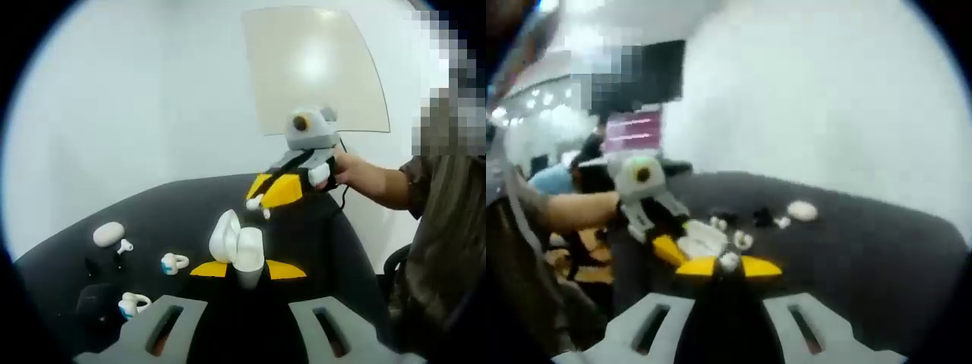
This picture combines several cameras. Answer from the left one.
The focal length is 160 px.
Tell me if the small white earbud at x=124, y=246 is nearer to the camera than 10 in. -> yes
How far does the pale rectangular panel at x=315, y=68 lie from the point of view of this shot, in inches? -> ~19.4 in
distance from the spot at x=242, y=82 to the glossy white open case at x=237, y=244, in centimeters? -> ~67.6 cm
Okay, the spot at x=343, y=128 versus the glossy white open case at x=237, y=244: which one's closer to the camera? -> the glossy white open case at x=237, y=244
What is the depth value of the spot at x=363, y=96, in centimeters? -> ~47.5 cm
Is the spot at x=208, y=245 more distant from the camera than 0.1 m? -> yes
